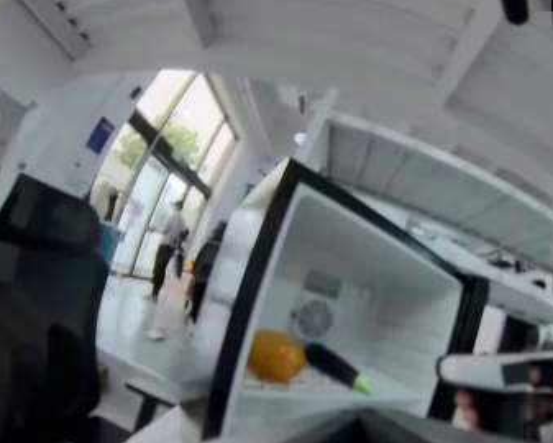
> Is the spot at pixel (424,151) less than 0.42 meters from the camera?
no
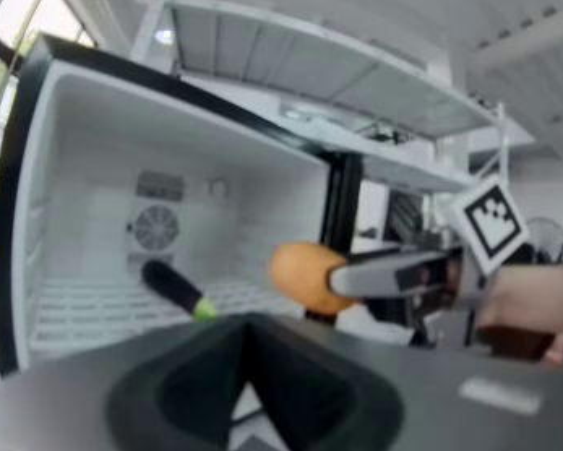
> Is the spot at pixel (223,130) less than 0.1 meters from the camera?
no
